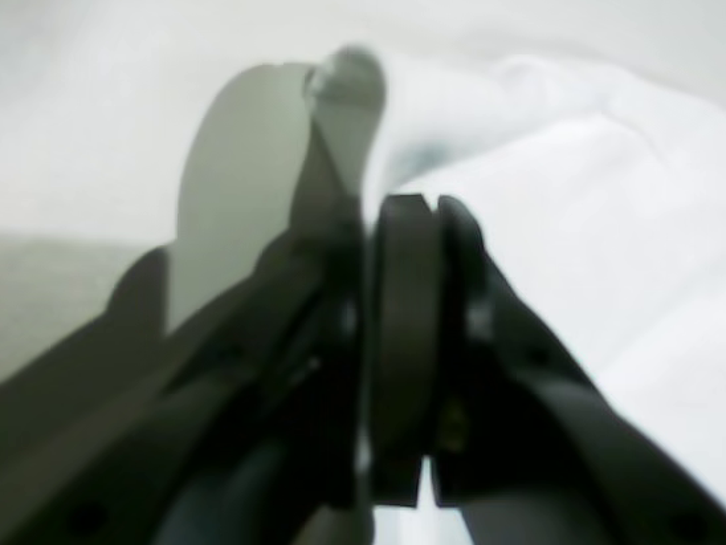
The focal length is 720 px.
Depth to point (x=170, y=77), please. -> Its depth is about 12.2 cm.
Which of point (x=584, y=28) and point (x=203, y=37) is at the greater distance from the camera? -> Point (x=584, y=28) lies farther out.
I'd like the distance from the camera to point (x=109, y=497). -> 6.5 cm, roughly.
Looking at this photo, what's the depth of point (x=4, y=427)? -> The depth is 11.2 cm.
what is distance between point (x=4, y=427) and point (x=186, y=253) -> About 3.9 cm.
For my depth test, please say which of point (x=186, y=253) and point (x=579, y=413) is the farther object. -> It's point (x=186, y=253).
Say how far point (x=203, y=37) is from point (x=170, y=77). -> Best guess: 0.9 cm.
